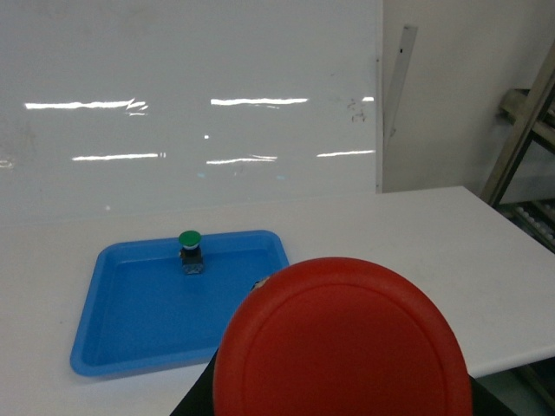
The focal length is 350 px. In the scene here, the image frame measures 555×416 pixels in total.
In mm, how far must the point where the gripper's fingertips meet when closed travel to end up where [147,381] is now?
455

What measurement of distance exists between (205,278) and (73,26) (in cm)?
54.3

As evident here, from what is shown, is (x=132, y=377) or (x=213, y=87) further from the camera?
(x=213, y=87)

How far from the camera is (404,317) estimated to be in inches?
2.84

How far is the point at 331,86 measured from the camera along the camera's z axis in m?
0.84

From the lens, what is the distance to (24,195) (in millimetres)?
699

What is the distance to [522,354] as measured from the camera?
21.71 inches

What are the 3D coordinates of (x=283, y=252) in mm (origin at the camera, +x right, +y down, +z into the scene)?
(-5, 65, 646)

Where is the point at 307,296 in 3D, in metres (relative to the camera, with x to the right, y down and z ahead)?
(0.005, 0.017, 0.077)

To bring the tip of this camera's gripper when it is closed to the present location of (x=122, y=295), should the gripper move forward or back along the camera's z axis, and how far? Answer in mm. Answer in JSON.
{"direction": "forward", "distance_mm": 471}

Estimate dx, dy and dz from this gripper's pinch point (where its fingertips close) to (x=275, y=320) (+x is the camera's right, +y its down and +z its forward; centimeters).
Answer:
(-1.1, -0.1, -2.8)

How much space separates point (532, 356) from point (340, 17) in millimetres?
779

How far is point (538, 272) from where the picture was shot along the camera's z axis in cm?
71.3

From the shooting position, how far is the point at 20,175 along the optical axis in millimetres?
690

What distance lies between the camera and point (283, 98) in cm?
81.0

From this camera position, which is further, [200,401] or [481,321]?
[481,321]

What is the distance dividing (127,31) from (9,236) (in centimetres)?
46.3

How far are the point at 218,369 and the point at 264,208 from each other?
751 millimetres

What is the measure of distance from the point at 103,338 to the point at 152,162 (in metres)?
0.39

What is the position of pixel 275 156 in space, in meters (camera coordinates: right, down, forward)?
(-0.026, -0.146, 0.834)

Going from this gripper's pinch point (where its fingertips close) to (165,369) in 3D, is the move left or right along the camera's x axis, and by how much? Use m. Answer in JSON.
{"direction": "left", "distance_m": 0.174}

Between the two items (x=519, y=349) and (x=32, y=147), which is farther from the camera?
(x=32, y=147)

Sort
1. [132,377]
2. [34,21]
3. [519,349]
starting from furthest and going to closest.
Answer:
1. [34,21]
2. [519,349]
3. [132,377]

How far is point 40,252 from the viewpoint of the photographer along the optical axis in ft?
2.12

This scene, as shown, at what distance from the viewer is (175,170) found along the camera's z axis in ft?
2.53

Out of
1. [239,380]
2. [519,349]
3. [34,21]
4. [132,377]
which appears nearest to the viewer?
[239,380]

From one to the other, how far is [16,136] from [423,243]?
2.805 feet
